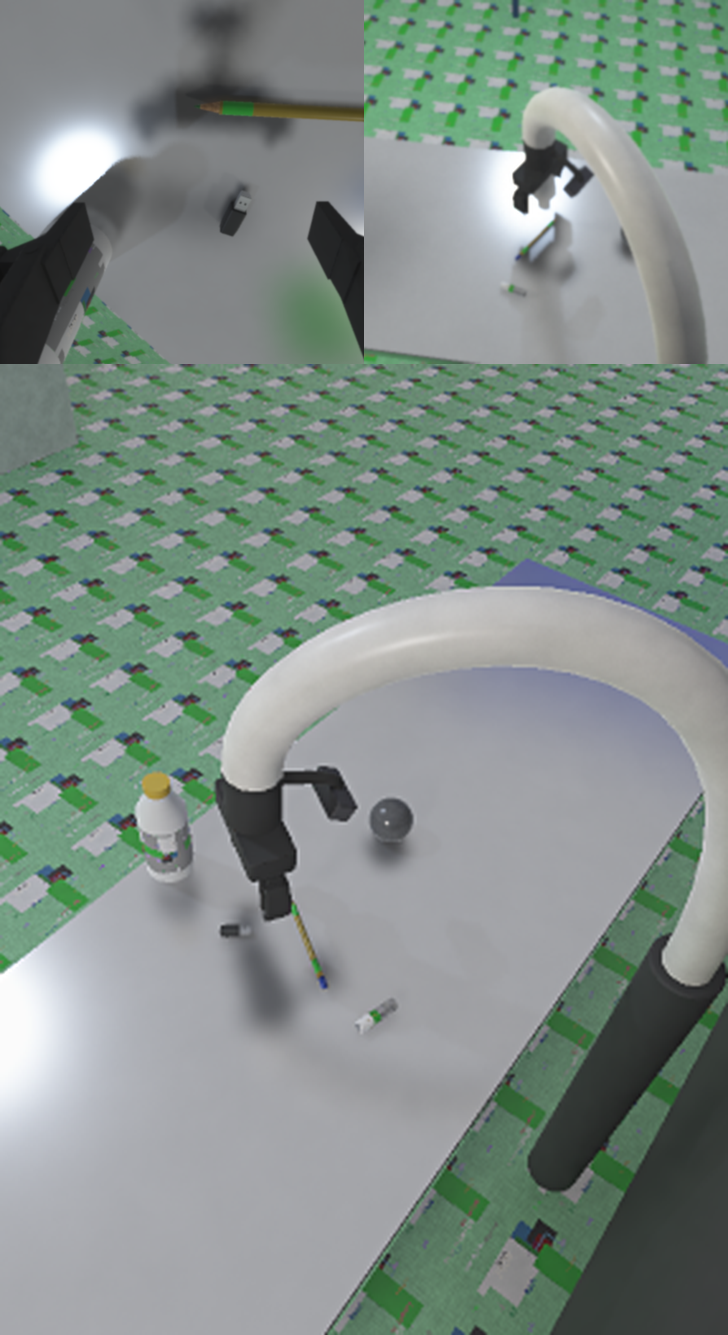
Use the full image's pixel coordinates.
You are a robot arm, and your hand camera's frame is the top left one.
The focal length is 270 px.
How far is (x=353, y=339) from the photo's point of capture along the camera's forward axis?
258mm

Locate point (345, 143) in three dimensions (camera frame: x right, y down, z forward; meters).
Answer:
(0.102, -0.024, 0.162)

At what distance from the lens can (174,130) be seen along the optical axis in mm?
170

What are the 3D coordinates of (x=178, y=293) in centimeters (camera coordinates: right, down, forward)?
(-0.2, 10.1, 24.8)

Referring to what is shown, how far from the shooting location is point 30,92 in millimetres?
169

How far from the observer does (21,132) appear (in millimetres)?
183

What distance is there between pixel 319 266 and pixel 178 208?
0.13m

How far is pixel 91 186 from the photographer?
19.9 centimetres

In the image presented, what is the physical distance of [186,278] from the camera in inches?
9.36

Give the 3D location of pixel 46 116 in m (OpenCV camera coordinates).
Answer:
(-0.086, -0.041, 0.176)

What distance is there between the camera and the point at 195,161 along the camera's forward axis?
179 mm

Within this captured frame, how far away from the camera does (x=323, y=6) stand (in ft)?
0.42

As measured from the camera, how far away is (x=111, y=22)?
0.14 meters
